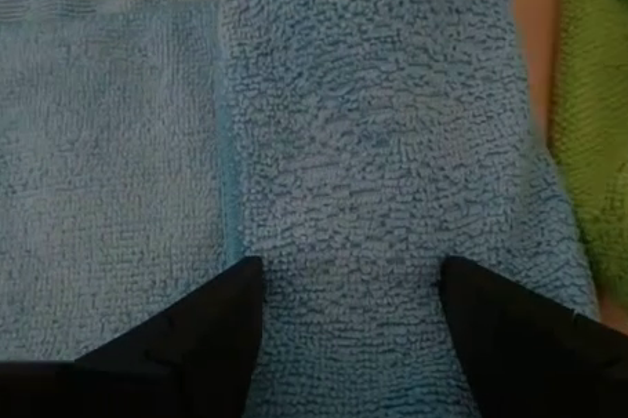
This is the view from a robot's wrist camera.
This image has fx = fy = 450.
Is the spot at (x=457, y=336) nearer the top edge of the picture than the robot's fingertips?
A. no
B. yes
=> A. no
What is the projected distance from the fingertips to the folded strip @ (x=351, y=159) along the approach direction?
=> 1.4cm
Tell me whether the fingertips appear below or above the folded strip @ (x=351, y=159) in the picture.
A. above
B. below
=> B. below
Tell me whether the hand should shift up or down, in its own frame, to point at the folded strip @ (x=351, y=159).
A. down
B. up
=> B. up
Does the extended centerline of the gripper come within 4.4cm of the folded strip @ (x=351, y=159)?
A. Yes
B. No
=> A. Yes
